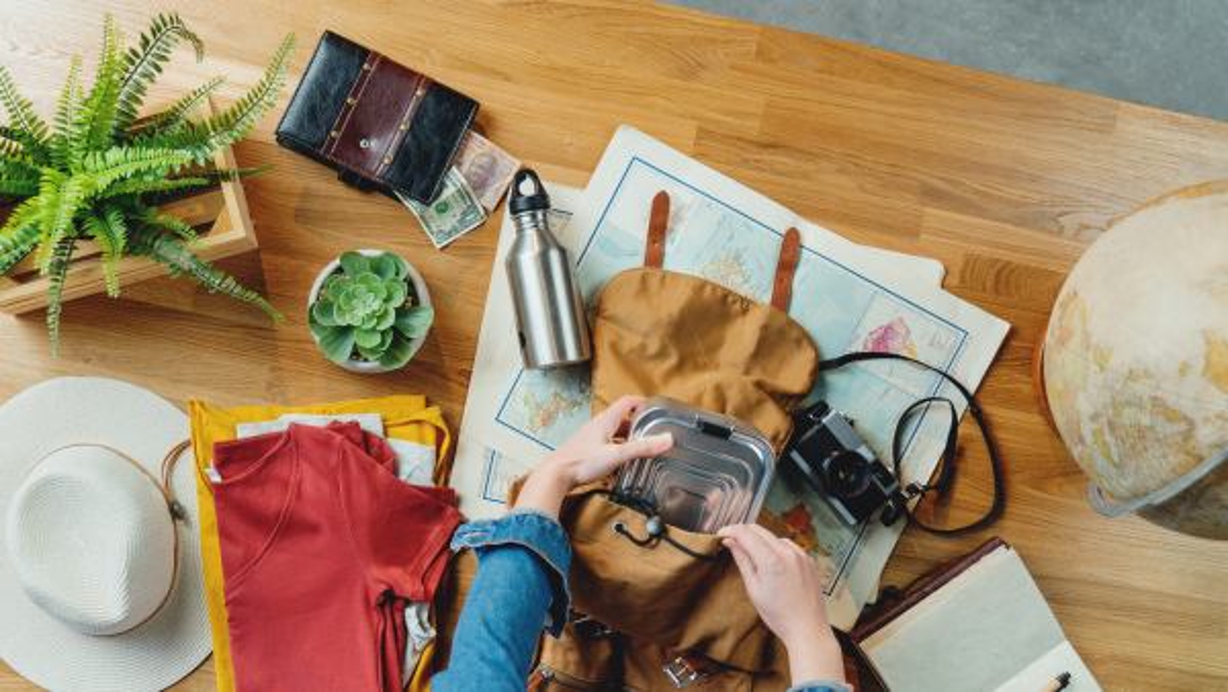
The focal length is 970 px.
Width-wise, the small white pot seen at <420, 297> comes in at 12.7 cm.
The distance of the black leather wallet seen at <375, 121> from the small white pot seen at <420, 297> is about 18.9 cm.
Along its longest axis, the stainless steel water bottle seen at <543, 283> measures 19.9 cm.
